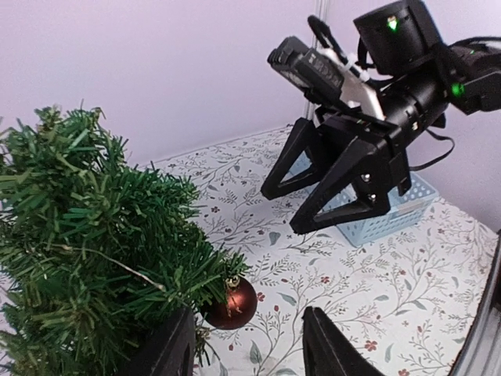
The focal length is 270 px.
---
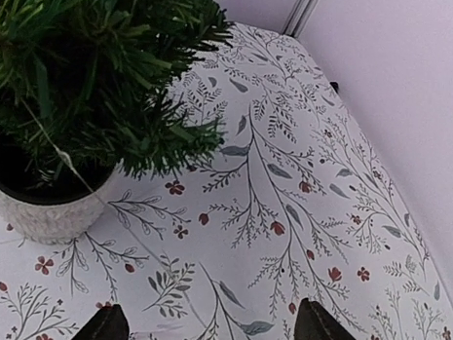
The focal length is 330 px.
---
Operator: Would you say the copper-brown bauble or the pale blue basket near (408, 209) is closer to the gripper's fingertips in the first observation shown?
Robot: copper-brown bauble
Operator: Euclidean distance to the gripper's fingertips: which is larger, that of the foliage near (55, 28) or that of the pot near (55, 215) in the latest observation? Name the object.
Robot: pot
